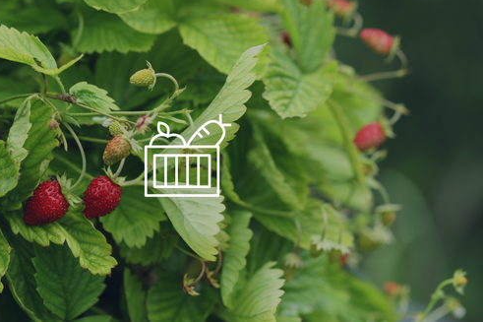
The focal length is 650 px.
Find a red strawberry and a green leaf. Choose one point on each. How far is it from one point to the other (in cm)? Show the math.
Red strawberry: at (45, 204), depth ≈ 20.2 cm
Green leaf: at (34, 155), depth ≈ 20.9 cm
Offset in the image plane ≈ 1.6 cm
Depth offset = 20.9 - 20.2 = 0.7 cm
Total distance = √(offset in the image plane² + depth offset²) = √(1.6² + 0.7²) = 1.7 cm
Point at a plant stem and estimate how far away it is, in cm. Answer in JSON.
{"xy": [83, 157], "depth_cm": 20.7}
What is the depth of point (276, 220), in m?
0.268
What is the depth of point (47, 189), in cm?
20.5
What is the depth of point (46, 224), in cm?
20.9
